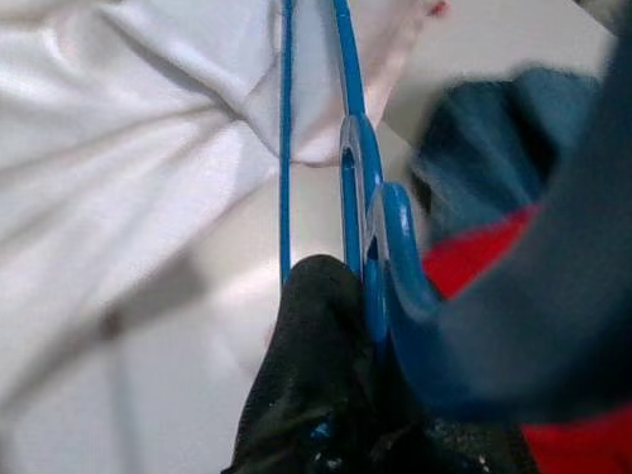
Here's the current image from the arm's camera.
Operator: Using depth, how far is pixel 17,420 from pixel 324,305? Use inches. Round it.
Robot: I get 7 in.
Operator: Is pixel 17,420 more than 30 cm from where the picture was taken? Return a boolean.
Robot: false
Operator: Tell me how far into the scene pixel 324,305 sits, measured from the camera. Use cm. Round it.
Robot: About 8 cm from the camera.
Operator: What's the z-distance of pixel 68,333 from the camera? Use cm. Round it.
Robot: The camera is 21 cm from pixel 68,333.
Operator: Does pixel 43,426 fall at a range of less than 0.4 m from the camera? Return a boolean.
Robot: true
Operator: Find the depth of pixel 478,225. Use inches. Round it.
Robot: It's roughly 11 in from the lens.
